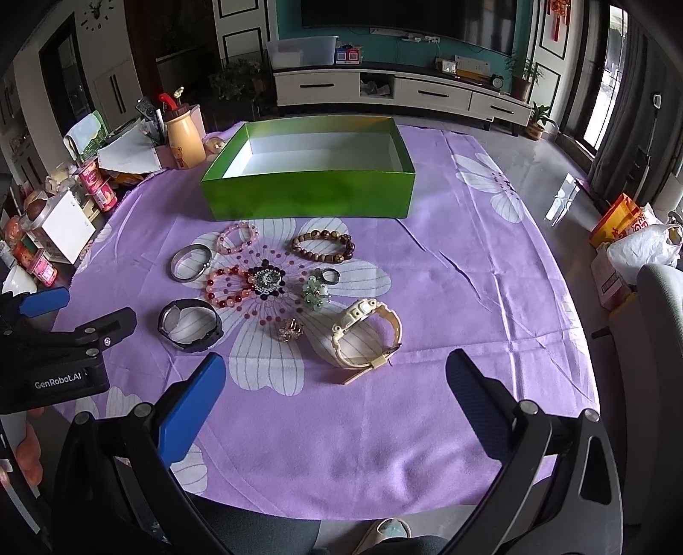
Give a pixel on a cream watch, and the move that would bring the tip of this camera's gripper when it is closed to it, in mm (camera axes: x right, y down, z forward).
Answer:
[367, 340], offset (28, 23, 117)

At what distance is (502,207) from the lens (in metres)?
0.364

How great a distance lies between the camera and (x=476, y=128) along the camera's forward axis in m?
1.639

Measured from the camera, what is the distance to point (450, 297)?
0.270 m

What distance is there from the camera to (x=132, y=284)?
28.7 cm

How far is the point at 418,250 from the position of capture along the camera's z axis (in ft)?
1.018

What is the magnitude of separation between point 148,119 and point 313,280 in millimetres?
611

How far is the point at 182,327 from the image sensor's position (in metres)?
0.254

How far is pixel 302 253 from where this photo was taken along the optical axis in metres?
0.306

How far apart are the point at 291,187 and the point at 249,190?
0.180 ft

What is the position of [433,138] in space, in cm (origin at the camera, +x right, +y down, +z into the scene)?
(21.7, -31.7, 50.9)

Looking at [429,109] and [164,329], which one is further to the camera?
[429,109]

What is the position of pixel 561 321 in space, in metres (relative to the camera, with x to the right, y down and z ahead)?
(0.285, 0.055, 0.240)

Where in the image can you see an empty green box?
[307,199]

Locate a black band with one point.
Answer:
(190, 325)

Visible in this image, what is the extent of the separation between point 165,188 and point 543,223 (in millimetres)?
1498

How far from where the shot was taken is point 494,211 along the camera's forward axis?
1.174 feet

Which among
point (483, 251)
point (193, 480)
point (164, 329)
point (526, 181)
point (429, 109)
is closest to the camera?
point (193, 480)

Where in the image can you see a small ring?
[331,276]

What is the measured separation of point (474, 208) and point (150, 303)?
481 millimetres

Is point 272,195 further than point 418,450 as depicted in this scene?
Yes
